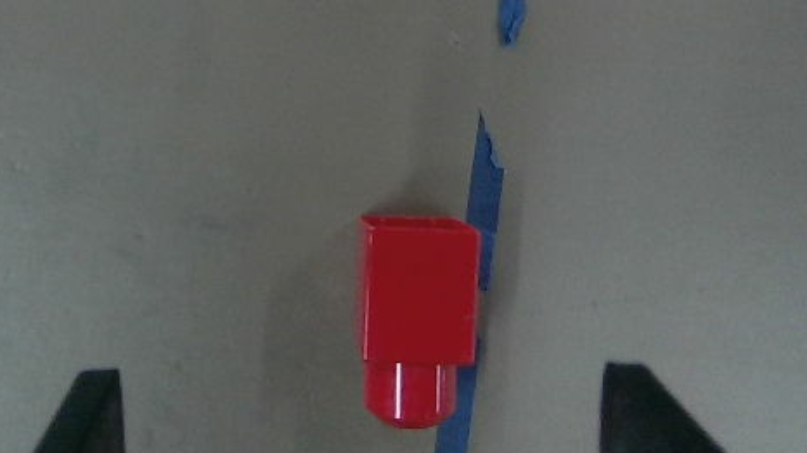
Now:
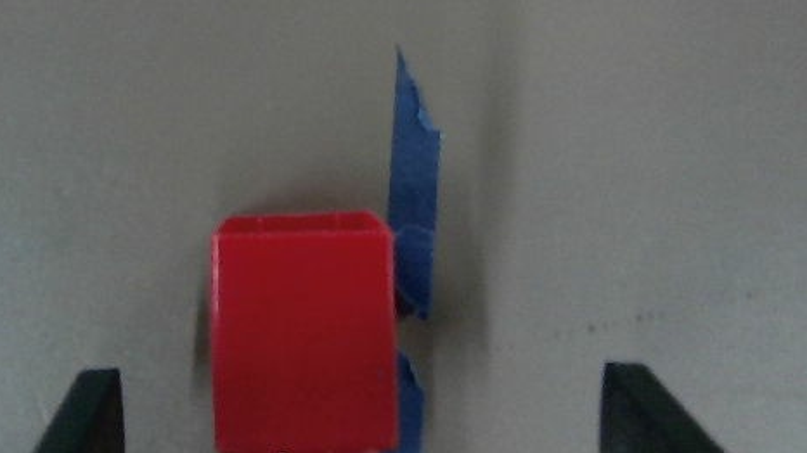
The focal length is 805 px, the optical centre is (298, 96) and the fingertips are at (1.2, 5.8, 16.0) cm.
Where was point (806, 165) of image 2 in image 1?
[745, 207]
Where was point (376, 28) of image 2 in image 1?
[467, 97]
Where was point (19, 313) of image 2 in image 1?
[219, 270]
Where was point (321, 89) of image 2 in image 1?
[427, 135]
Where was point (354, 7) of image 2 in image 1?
[453, 82]
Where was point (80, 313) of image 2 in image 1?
[258, 273]
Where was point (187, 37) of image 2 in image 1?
[341, 95]
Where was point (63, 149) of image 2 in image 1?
[254, 164]
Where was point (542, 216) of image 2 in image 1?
[567, 229]
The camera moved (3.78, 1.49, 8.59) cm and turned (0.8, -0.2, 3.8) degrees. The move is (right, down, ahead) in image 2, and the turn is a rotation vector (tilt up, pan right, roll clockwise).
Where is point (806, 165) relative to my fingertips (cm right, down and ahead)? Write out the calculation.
Match in image 1: (745, 207)
Lens distortion: small
Without the rotation = (745, 207) rotated by (-0.8, 0.2, -3.8) degrees = (756, 189)
Shift in x = 756 - 806 = -50 px
Pixels from centre = 756 - 298 = 458 px
Depth = (focal length * move right - pixels from centre * move ahead) / shift = (805 * 3.78 - 458 * 8.59) / (-50) = (3042.9 - 3934.22) / (-50) = -891.32 / (-50) = 17.8 cm
Right of the camera = (x - centre x) * depth / focal length = (806 - 298) * 17.8 / 805 = 11.2 cm
Down from the camera = (y - centre y) * depth / focal length = (165 - 96) * 17.8 / 805 = 1.5 cm
From the fingertips = (right, down, depth) - fingertips = (11.2, 1.5, 17.8) - (1.2, 5.8, 16.0) = (10.0, -4.3, 1.8) cm
If I closed now, would that point be between the fingertips? no
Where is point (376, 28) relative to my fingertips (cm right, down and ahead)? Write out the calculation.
Match in image 1: (467, 97)
Lens distortion: small
Without the rotation = (467, 97) rotated by (-0.8, 0.2, -3.8) degrees = (470, 97)
Shift in x = 470 - 376 = 94 px
Pixels from centre = 470 - 298 = 172 px
Depth = (focal length * move right - pixels from centre * move ahead) / shift = (805 * 3.78 - 172 * 8.59) / 94 = (3042.9 - 1477.48) / 94 = 1565.42 / 94 = 16.7 cm
Right of the camera = (x - centre x) * depth / focal length = (376 - 298) * 16.7 / 805 = 1.6 cm
Down from the camera = (y - centre y) * depth / focal length = (28 - 96) * 16.7 / 805 = -1.4 cm
From the fingertips = (right, down, depth) - fingertips = (1.6, -1.4, 16.7) - (1.2, 5.8, 16.0) = (0.4, -7.2, 0.7) cm
If I closed now, would that point be between the fingertips? no
